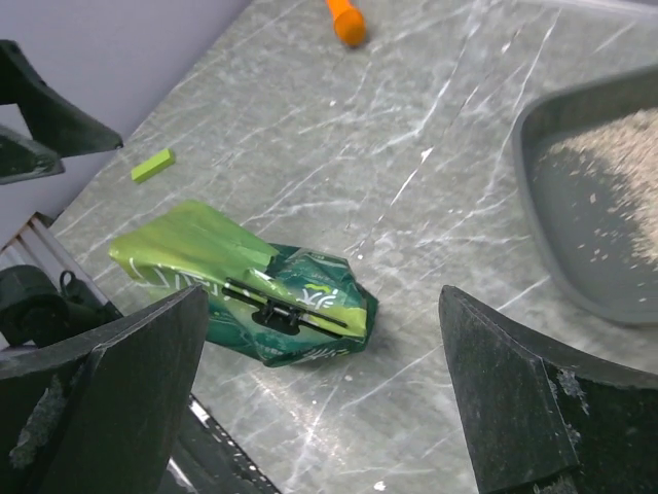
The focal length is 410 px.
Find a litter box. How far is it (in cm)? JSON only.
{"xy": [592, 267], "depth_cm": 40.7}
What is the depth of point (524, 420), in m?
0.082
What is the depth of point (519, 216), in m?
0.455
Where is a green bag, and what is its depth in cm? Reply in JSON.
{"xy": [289, 304], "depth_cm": 30.3}
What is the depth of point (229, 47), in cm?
74.7
